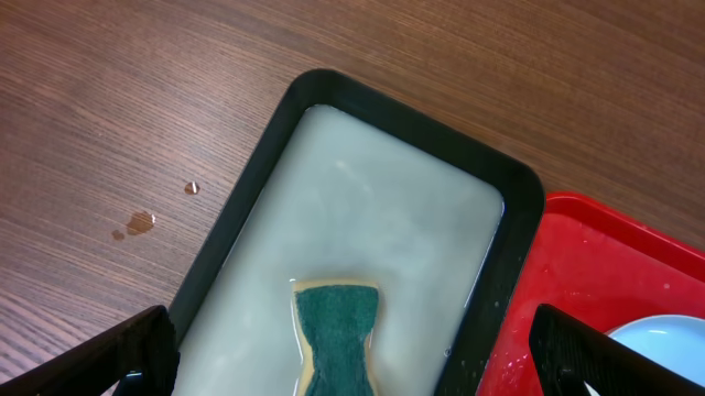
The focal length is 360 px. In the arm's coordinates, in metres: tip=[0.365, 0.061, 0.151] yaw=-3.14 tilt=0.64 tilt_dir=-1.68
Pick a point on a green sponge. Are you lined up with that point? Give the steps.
Green sponge: pixel (336, 304)
Spot straight below the gripper: (333, 291)
Error right in the picture: about 0.002 m
Error up in the picture: about -0.007 m
Picture right, in the arm's axes = (cos(yaw), sin(yaw)) = (cos(-3.14), sin(-3.14)) = (-1.000, -0.002)
Picture up, in the arm's axes = (-sin(yaw), cos(yaw)) = (0.002, -1.000)
Move = error right * picture right + error up * picture up = 0.002 * (-1.000, -0.002) + (-0.007) * (0.002, -1.000) = (-0.002, 0.007) m
Target = tip + move = (0.365, 0.061) + (-0.002, 0.007) = (0.363, 0.068) m
Length of the move = sqrt((-0.002)^2 + 0.007^2) = 0.007 m
Lined up (within 0.02 m)? 0.007 < 0.02, so yes
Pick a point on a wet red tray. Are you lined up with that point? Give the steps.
Wet red tray: pixel (615, 273)
Spot straight below the gripper: (333, 291)
Error right in the picture: about 0.218 m
Error up in the picture: about 0.012 m
Picture right, in the arm's axes = (cos(yaw), sin(yaw)) = (cos(-3.14), sin(-3.14)) = (-1.000, -0.002)
Picture up, in the arm's axes = (-sin(yaw), cos(yaw)) = (0.002, -1.000)
Move = error right * picture right + error up * picture up = 0.218 * (-1.000, -0.002) + 0.012 * (0.002, -1.000) = (-0.218, -0.012) m
Target = tip + move = (0.365, 0.061) + (-0.218, -0.012) = (0.147, 0.049) m
Length of the move = sqrt((-0.218)^2 + (-0.012)^2) = 0.218 m
Lined up (within 0.02 m)? 0.218 >= 0.02, so no
